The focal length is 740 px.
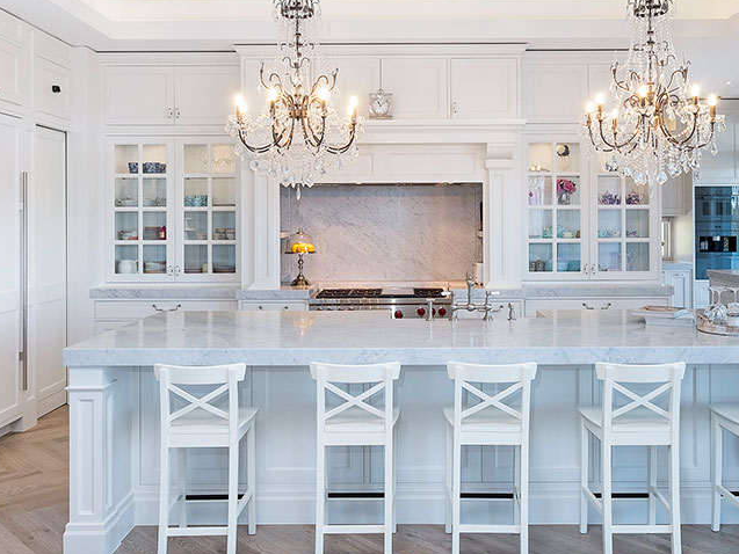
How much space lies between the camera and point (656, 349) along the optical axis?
306 centimetres

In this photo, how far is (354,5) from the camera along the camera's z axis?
5.67 metres

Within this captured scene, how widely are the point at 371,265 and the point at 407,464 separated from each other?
311 centimetres

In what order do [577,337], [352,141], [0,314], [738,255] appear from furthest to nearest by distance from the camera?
[738,255]
[0,314]
[352,141]
[577,337]

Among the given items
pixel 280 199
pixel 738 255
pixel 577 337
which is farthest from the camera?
pixel 738 255

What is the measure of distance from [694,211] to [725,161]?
0.68 meters

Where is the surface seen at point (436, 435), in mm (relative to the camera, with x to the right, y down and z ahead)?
(324, 742, 3551)

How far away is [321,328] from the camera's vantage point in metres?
3.60

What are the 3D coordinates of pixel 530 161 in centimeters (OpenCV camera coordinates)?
(138, -99, 616)

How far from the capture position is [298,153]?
13.5ft

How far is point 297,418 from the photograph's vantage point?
3.57 meters

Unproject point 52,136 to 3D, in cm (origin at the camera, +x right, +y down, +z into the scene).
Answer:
(-238, -107, 560)

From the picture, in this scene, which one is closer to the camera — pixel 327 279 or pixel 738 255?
pixel 327 279

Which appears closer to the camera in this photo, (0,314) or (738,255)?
(0,314)

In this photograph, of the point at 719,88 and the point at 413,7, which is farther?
the point at 719,88

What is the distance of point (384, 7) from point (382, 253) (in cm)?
210

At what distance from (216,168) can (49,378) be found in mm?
2049

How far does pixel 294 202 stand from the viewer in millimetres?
6511

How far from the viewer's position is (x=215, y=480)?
3644 millimetres

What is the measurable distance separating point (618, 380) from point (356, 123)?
6.31 feet

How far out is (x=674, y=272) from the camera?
25.8 feet

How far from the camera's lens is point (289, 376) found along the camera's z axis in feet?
11.6

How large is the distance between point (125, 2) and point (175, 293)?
7.67ft
